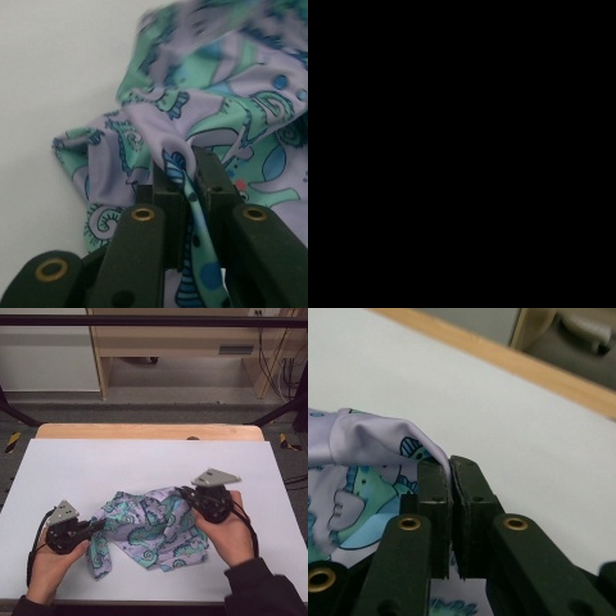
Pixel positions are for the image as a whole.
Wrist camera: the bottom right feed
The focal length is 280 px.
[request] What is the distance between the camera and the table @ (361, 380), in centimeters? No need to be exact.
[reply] 35 centimeters.
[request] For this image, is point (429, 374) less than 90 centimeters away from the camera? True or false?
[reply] True.
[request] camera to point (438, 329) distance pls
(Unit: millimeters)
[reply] 499 millimeters.
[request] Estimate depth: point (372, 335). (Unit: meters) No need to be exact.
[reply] 0.42 meters.
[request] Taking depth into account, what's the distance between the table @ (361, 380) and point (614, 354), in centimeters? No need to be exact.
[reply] 176 centimeters.
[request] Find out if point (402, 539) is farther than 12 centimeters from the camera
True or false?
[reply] False.
